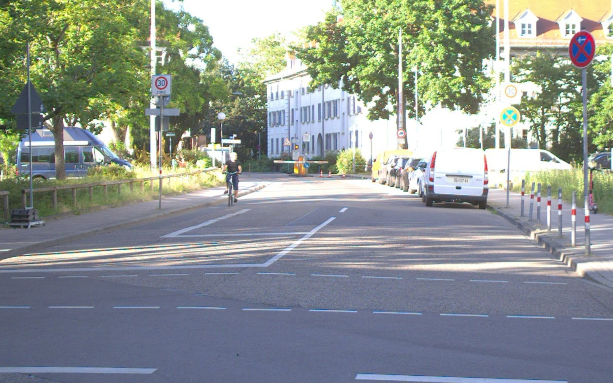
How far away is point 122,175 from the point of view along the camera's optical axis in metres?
48.7

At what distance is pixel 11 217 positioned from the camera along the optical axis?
108 feet

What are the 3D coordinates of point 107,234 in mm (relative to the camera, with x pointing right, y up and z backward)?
(-4236, -911, -29670)

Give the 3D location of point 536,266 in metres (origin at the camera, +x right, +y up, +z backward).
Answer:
(3.45, -1.12, -20.80)

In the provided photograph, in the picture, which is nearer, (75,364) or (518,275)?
(75,364)

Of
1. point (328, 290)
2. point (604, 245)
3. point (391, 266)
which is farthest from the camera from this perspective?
point (604, 245)

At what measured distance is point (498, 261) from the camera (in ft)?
70.7

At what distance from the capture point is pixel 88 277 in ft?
61.4

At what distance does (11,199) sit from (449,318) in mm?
21265

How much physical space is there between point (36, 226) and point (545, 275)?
14.1m

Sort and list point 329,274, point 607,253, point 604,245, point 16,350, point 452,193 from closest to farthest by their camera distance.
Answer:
point 16,350 → point 329,274 → point 607,253 → point 604,245 → point 452,193

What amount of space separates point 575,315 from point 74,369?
6.07 m

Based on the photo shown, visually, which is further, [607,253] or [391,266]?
[607,253]

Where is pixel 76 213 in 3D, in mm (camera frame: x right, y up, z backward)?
(-5850, -558, -35407)

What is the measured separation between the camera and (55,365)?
10.4m

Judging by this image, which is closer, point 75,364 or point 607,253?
point 75,364

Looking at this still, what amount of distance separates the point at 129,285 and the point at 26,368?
23.1 feet

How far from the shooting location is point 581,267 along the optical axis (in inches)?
834

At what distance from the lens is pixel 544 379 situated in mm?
9977

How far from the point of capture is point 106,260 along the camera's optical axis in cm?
2216

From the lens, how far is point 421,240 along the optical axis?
85.2 feet

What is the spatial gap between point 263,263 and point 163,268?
145 centimetres

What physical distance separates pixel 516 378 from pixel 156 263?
37.9 feet
